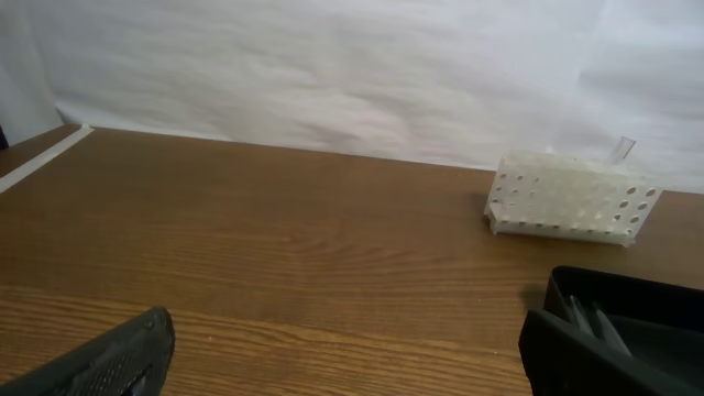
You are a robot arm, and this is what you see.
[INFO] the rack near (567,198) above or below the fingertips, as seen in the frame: above
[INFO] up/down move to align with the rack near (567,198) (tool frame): 121 mm down
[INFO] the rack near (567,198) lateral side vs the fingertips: right
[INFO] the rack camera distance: 437 mm
